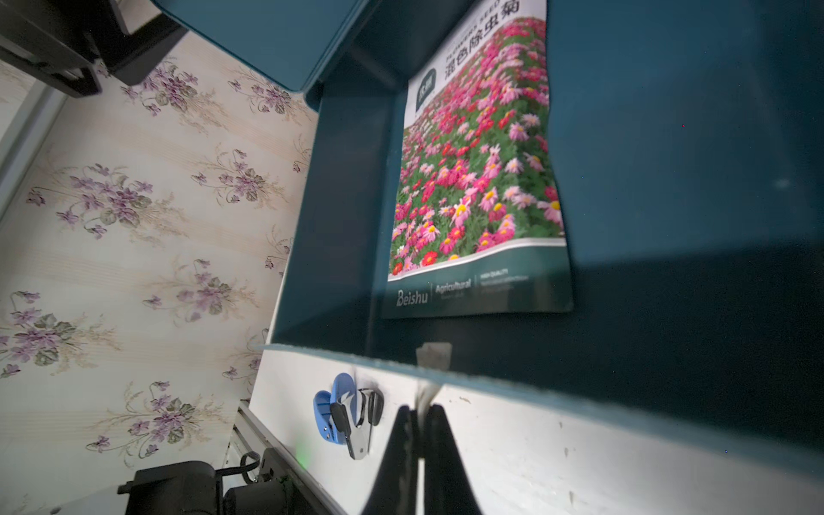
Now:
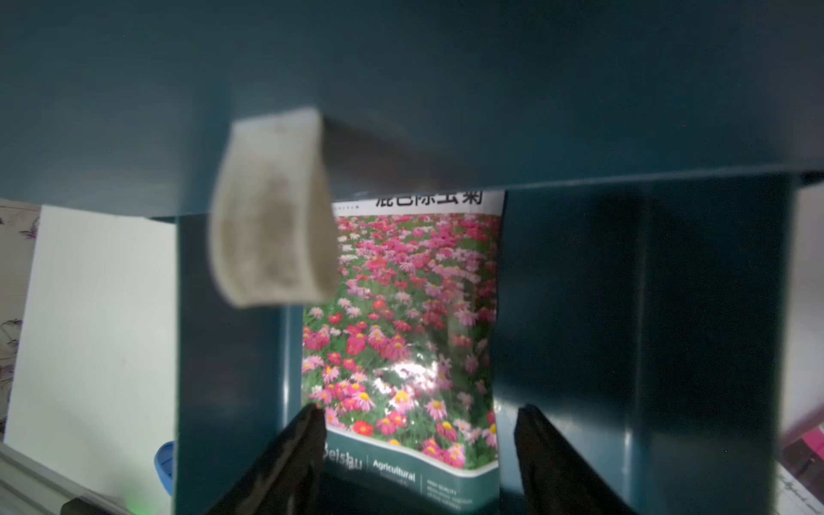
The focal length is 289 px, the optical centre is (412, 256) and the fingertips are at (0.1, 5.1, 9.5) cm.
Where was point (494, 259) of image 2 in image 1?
[540, 53]
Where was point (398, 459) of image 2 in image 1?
[456, 273]
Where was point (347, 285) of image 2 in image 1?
[425, 152]
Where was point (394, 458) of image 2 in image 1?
[454, 273]
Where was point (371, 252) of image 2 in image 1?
[441, 114]
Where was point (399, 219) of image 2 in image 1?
[459, 75]
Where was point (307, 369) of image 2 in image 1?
[395, 236]
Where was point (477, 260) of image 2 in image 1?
[518, 49]
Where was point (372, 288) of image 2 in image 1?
[441, 140]
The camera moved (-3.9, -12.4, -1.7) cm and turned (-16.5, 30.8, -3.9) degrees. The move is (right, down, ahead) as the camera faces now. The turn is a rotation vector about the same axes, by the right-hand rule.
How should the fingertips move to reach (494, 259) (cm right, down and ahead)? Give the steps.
Match in image 1: (540, 53)
Lens distortion: small
With the camera's turn undone = (540, 53) rotated by (16.5, -30.8, 3.9) degrees = (406, -65)
Shift in y = -65 − 259 = -324 px
Pixels from centre = -65 − 256 = -321 px
Depth = (focal length × move down − pixels from centre × move ahead) ÷ shift = (289 × (-12.4) − (-321) × (-1.7)) ÷ (-324) = (-3583.6 − 545.7) ÷ (-324) = -4129.3 ÷ (-324) = 12.7 cm
Right of the camera = (x − centre x) × depth ÷ focal length = (494 − 412) × 12.7 ÷ 289 = 3.6 cm
Down from the camera = (y − centre y) × depth ÷ focal length = (259 − 256) × 12.7 ÷ 289 = 0.1 cm
From the fingertips = (right, down, depth) − fingertips = (3.6, 0.1, 12.7) − (0.1, 5.1, 9.5) = (3.5, -5.0, 3.2) cm
Would closing now pinch that exact spot? no
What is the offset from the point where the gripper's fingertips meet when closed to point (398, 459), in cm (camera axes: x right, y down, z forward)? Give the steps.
Match in image 1: (456, 273)
Lens distortion: small
With the camera's turn undone = (456, 273) rotated by (16.5, -30.8, 3.9) degrees = (294, 182)
Shift in y = 182 − 459 = -277 px
Pixels from centre = 182 − 256 = -74 px
Depth = (focal length × move down − pixels from centre × move ahead) ÷ shift = (289 × (-12.4) − (-74) × (-1.7)) ÷ (-277) = (-3583.6 − 125.8) ÷ (-277) = -3709.4 ÷ (-277) = 13.4 cm
Right of the camera ≈ -0.7 cm
Down from the camera ≈ 8.8 cm
From the fingertips = (right, down, depth) − fingertips = (-0.7, 8.8, 13.4) − (0.1, 5.1, 9.5) = (-0.8, 3.7, 3.9) cm
Would closing now pinch that exact spot? no
